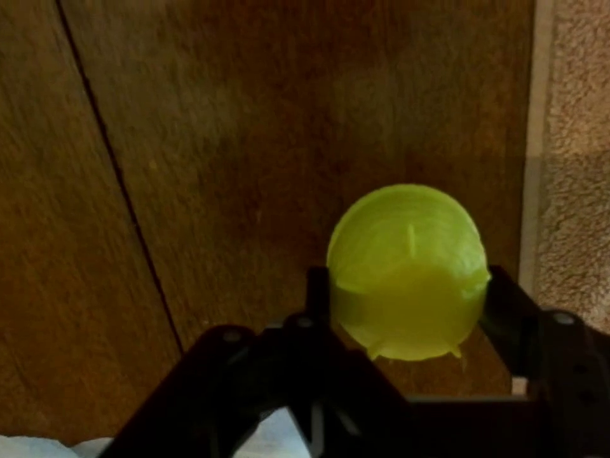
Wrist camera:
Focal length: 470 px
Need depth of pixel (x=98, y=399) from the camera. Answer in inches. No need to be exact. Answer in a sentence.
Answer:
Pixel (x=98, y=399) has a depth from the camera of 8 inches.
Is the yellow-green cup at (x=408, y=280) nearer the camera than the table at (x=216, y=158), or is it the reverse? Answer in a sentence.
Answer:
Between the yellow-green cup at (x=408, y=280) and the table at (x=216, y=158), the one that comes first in depth is the yellow-green cup.
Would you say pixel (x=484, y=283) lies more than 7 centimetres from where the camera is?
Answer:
yes
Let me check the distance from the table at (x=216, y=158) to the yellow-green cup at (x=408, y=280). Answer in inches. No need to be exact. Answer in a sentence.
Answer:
In the real scene, the table at (x=216, y=158) and the yellow-green cup at (x=408, y=280) are separated by 3 inches, point to point.
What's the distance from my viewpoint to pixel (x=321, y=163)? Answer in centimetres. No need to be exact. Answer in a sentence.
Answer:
Looking through the camera, pixel (x=321, y=163) is about 17 centimetres away.
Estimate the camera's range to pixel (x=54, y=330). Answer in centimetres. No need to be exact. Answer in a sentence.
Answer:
Looking through the camera, pixel (x=54, y=330) is about 18 centimetres away.
